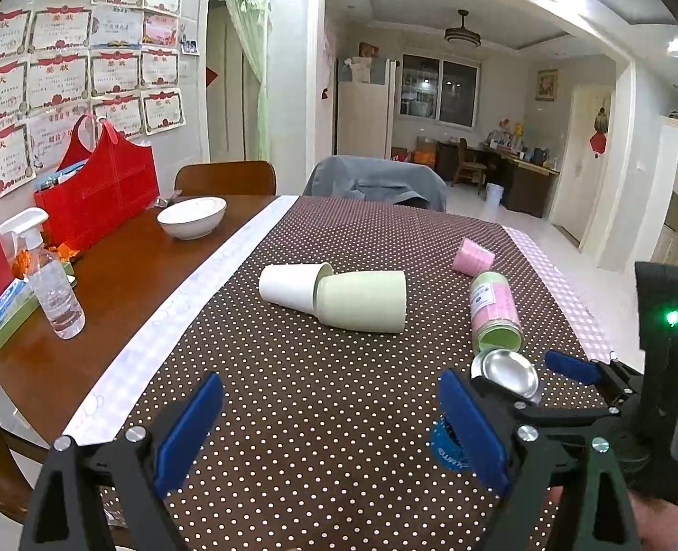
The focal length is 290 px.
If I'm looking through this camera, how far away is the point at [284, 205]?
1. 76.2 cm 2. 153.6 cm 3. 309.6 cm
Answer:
1
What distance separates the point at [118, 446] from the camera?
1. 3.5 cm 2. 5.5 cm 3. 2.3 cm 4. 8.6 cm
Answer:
2
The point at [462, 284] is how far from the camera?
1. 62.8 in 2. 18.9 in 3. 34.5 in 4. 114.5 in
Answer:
2
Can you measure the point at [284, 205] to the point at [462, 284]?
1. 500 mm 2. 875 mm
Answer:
1
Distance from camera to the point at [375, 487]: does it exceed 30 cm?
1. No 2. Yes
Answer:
1
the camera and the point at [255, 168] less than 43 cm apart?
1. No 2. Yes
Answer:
1
